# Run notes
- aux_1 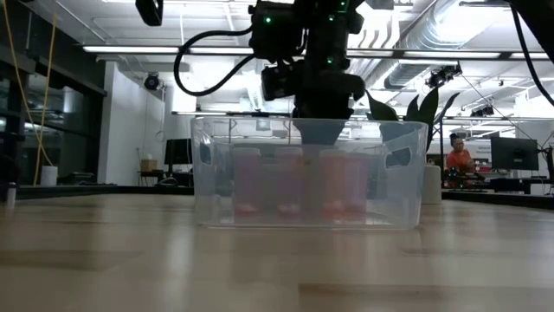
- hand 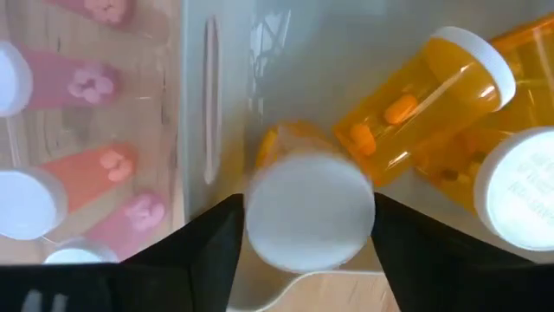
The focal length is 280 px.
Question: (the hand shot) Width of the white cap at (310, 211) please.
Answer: 4.0cm.

